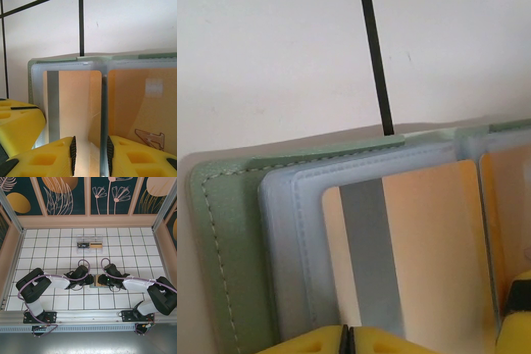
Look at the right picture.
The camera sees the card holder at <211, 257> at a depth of 84 mm.
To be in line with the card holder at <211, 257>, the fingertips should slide 29 mm to the left.
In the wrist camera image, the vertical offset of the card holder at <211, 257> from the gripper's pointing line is 24 mm up.
